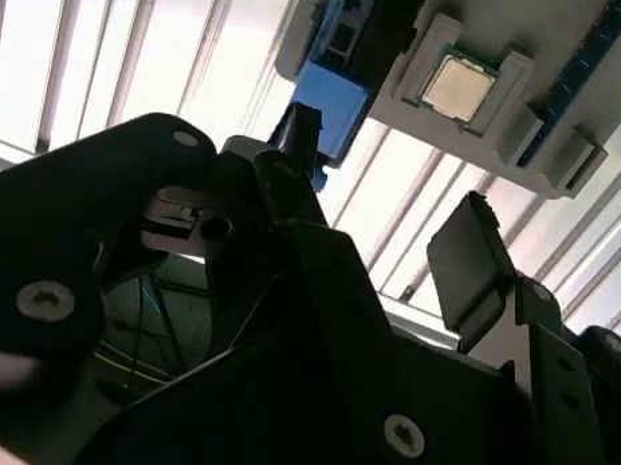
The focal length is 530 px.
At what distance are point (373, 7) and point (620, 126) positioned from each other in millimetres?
244

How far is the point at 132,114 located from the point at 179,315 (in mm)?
1263

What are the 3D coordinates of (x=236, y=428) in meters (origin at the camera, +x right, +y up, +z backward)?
(-0.009, -0.024, -0.066)

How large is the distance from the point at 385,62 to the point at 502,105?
0.560 feet

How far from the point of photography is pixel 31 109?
1.167 ft

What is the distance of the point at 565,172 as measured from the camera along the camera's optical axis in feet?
1.024

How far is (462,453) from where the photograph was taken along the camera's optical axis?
0.075 m

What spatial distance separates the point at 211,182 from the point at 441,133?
25.2 centimetres

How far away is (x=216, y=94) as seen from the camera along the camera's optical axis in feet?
1.107

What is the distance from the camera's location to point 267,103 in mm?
337

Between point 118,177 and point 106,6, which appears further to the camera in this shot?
point 106,6

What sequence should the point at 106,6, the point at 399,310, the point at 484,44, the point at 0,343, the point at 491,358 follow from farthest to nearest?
the point at 399,310 → the point at 106,6 → the point at 484,44 → the point at 491,358 → the point at 0,343

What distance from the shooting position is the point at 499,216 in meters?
0.365

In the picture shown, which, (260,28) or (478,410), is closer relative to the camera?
(478,410)

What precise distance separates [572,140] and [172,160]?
0.955 feet

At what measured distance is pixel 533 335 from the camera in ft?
0.316

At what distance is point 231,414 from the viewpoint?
2.64 inches

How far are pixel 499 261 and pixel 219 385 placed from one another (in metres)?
0.081

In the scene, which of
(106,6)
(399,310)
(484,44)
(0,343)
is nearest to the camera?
(0,343)

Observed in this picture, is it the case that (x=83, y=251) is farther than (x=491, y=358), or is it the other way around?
(x=491, y=358)

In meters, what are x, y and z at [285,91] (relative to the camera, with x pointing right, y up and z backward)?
(-0.016, 0.088, -0.332)

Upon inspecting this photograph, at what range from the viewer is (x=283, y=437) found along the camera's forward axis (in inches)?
2.65

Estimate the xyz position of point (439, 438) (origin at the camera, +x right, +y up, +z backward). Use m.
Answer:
(0.016, -0.026, -0.067)
